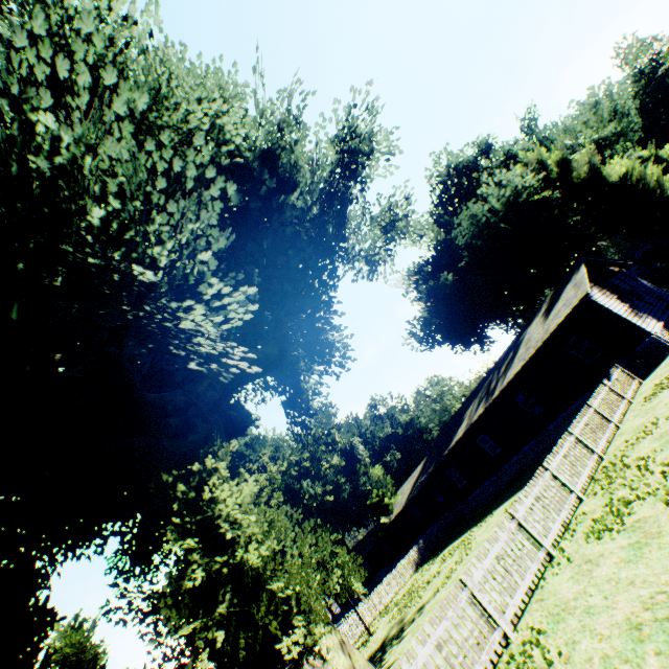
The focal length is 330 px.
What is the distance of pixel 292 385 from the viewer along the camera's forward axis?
3034 centimetres

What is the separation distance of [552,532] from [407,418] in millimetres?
49675

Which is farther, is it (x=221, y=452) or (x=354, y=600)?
(x=354, y=600)

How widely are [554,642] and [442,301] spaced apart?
108 ft

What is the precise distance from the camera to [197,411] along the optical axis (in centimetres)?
1545

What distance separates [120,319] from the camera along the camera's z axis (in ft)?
32.9

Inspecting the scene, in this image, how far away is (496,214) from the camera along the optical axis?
31.2m

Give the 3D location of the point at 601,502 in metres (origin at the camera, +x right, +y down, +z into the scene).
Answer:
(6.85, 4.30, 8.58)

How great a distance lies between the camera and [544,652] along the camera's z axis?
5.52 metres

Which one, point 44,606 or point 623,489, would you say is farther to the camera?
point 44,606

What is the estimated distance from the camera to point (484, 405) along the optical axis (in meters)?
23.7

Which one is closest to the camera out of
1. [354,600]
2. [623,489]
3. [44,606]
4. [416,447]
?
[623,489]

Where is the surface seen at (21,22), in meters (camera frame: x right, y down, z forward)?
(-13.92, -13.88, 14.88)

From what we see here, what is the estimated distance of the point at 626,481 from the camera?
27.5 feet

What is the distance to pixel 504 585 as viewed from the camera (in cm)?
745

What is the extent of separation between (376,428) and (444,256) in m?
28.1

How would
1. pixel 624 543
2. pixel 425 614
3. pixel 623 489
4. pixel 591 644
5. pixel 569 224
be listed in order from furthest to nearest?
pixel 569 224 > pixel 425 614 > pixel 623 489 > pixel 624 543 > pixel 591 644

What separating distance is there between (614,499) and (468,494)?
22.2 meters

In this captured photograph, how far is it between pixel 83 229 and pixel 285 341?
41.4ft

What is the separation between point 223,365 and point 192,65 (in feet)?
43.4

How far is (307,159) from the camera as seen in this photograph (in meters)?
25.6

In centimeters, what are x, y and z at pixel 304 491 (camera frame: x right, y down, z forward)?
(-375, 1978, 4206)

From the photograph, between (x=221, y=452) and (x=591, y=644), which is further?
(x=221, y=452)
